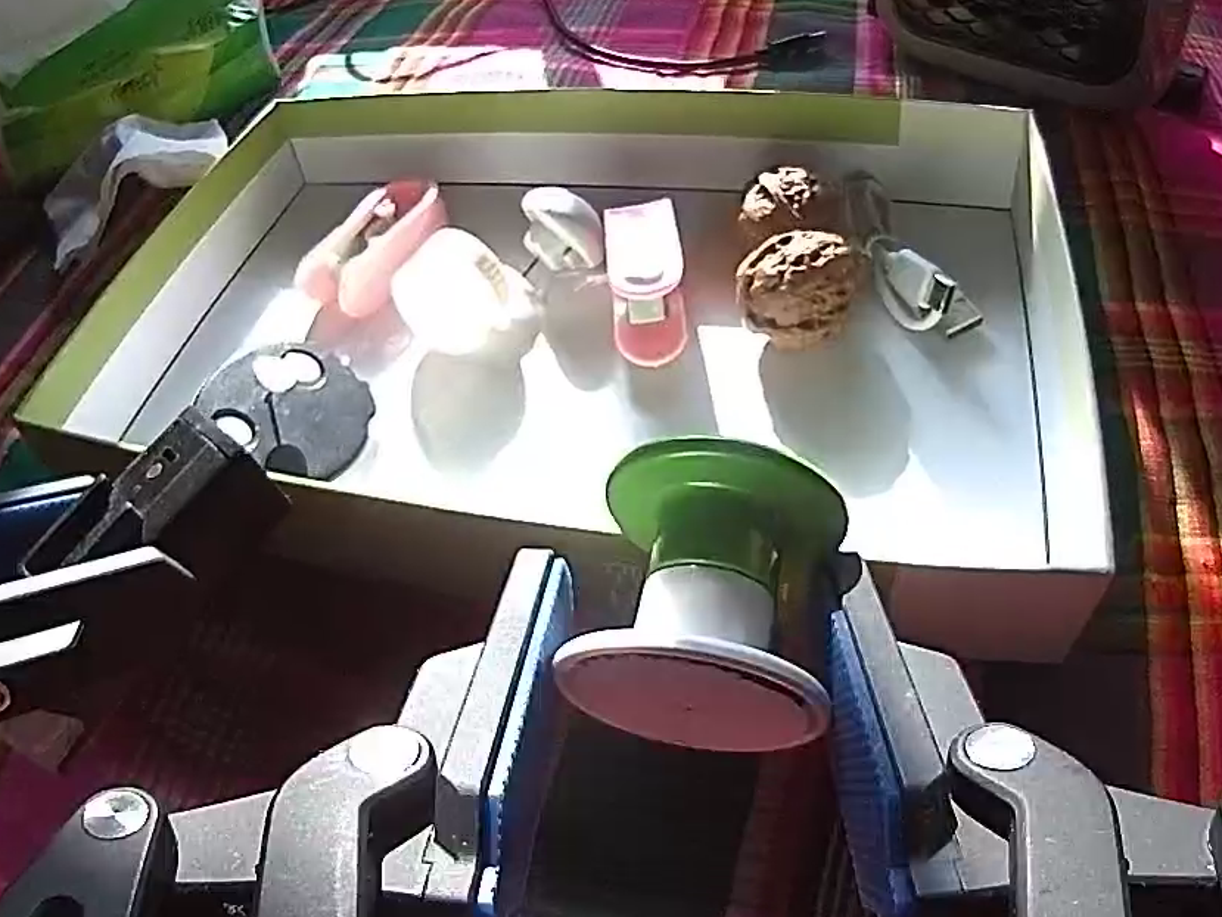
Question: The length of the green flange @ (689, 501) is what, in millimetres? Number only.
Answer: 31

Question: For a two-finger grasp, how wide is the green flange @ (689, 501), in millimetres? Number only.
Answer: 15

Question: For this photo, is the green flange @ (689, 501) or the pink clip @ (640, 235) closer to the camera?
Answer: green flange

